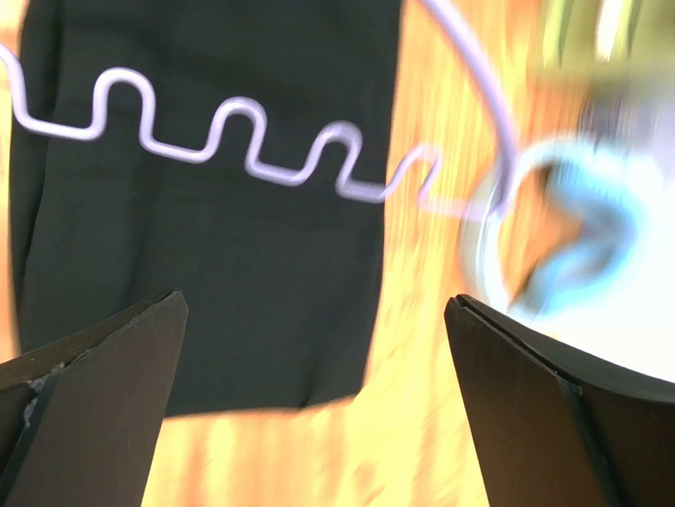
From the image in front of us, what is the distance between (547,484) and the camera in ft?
0.284

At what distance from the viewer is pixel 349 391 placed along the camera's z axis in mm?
407

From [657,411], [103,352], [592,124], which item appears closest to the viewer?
[657,411]

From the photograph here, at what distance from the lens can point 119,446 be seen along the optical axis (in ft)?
0.333

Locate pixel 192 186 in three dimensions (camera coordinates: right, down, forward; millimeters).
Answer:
(-95, -44, 292)

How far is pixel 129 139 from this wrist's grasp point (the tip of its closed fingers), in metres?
0.179

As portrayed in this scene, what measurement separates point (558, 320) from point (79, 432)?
1.508 feet

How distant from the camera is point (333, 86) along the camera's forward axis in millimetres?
323

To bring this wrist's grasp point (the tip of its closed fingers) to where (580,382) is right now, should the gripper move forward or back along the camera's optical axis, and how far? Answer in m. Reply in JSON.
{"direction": "back", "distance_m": 0.069}

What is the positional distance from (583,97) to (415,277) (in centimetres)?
27.5

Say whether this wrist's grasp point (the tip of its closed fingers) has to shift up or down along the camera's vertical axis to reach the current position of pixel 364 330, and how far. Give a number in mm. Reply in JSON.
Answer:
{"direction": "down", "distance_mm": 51}

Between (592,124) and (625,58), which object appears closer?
(625,58)

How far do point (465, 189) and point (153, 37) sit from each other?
297 mm

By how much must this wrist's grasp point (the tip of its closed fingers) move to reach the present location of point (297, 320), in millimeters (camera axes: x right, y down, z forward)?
(-24, 36, 212)

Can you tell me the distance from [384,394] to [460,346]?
0.323m

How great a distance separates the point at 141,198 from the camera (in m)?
0.272

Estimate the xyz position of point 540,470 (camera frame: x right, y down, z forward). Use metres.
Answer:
(0.039, 0.042, 0.089)

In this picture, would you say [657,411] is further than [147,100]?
No

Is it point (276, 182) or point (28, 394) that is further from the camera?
point (276, 182)

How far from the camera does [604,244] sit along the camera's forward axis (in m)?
0.487

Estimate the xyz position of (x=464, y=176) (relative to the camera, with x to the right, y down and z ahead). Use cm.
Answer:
(11.8, -7.2, 43.0)

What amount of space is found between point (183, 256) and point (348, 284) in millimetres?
139

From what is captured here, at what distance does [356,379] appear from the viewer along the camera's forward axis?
0.408 meters

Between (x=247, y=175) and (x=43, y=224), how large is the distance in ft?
0.419

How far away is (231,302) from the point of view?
0.330 meters

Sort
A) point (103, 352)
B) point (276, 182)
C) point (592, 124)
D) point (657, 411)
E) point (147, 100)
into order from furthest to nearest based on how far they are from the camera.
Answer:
point (592, 124), point (276, 182), point (147, 100), point (103, 352), point (657, 411)

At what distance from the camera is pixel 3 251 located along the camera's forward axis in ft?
0.850
